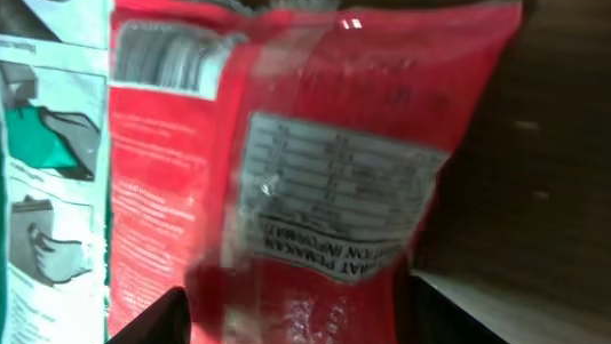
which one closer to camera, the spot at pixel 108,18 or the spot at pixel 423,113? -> The spot at pixel 423,113.
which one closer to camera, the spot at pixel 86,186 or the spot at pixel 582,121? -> The spot at pixel 582,121.
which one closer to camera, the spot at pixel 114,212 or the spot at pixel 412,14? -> The spot at pixel 412,14.
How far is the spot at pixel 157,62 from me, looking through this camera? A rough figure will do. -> 9 cm.
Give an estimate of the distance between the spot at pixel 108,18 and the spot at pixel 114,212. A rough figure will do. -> 6 cm.
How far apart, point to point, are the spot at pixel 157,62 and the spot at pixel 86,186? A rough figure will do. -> 6 cm.
